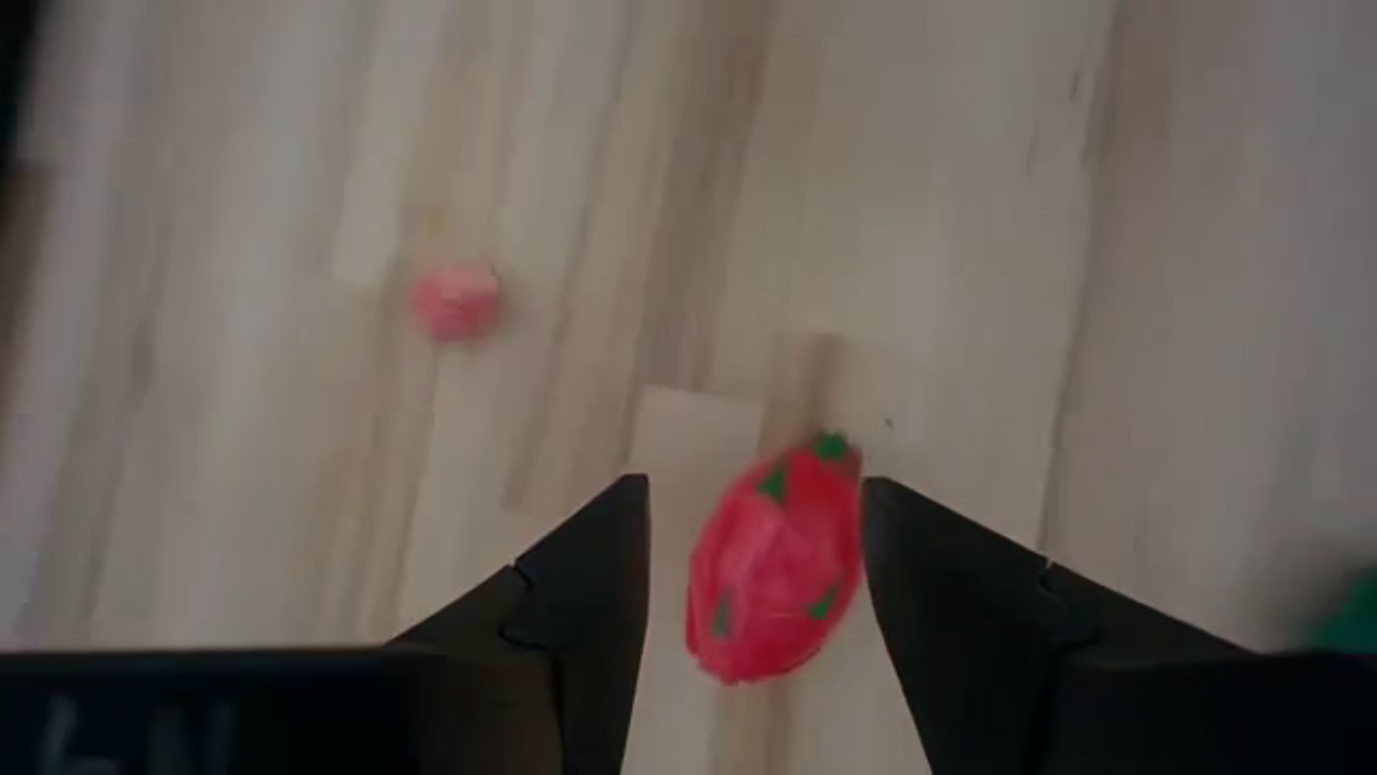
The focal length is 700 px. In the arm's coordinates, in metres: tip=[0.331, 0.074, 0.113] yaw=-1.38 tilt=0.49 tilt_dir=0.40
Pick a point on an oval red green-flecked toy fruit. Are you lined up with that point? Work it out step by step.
Oval red green-flecked toy fruit: pixel (769, 565)
Going straight down, the gripper lands at: (765, 503)
Offset right in the picture ~ 0.001 m
Offset up in the picture ~ -0.016 m
Picture right, in the arm's axes = (cos(yaw), sin(yaw)) = (cos(-1.38), sin(-1.38)) = (0.190, -0.982)
Picture up, in the arm's axes = (-sin(yaw), cos(yaw)) = (0.982, 0.190)
Move = offset right * picture right + offset up * picture up = 0.001 * (0.190, -0.982) + (-0.016) * (0.982, 0.190) = (-0.016, -0.004) m
Goal = tip + move = (0.331, 0.074) + (-0.016, -0.004) = (0.315, 0.070) m
Distance to move = sqrt((-0.016)**2 + (-0.004)**2) = 0.016 m
Lined up (within 0.02 m)? 0.016 < 0.02, so yes
